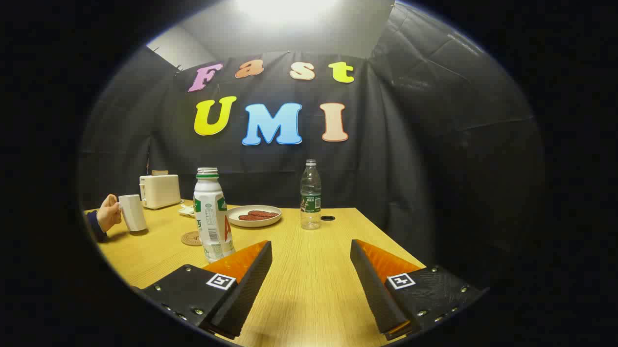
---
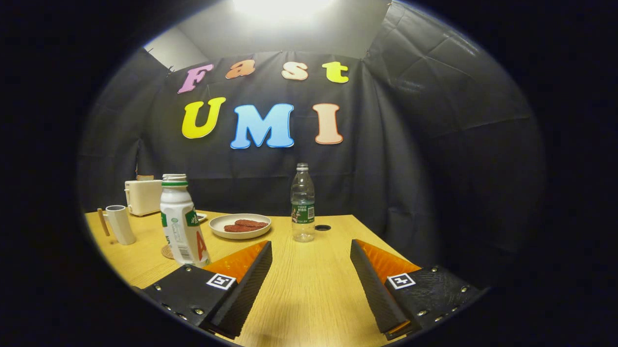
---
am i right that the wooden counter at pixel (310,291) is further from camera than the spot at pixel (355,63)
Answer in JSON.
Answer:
{"answer": false}
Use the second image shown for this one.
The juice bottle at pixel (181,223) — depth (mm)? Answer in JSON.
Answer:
{"answer_mm": 142}
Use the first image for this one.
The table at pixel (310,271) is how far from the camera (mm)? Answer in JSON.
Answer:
{"answer_mm": 227}
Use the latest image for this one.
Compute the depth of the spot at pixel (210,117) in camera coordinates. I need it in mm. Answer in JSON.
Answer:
{"answer_mm": 861}
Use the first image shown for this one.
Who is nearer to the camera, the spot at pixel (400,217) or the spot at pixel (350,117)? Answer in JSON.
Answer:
{"answer": "spot at pixel (400,217)"}
